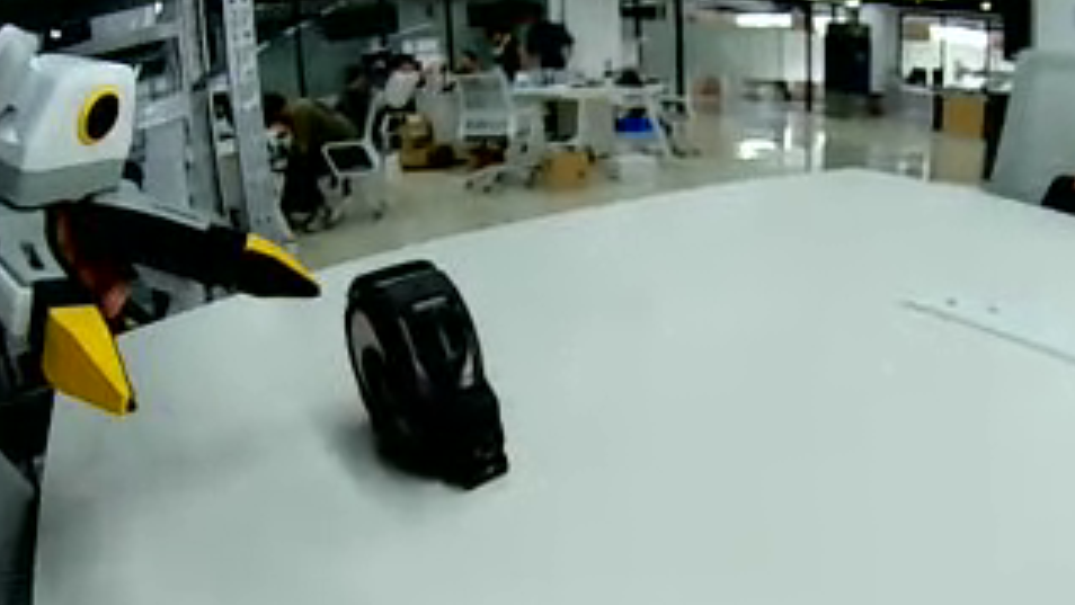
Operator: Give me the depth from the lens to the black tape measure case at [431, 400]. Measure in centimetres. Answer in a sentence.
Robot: The camera sees the black tape measure case at [431, 400] at a depth of 30.2 cm.
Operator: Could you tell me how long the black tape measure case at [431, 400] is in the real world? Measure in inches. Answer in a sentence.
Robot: The real-world length of the black tape measure case at [431, 400] comes to approximately 3.9 in.
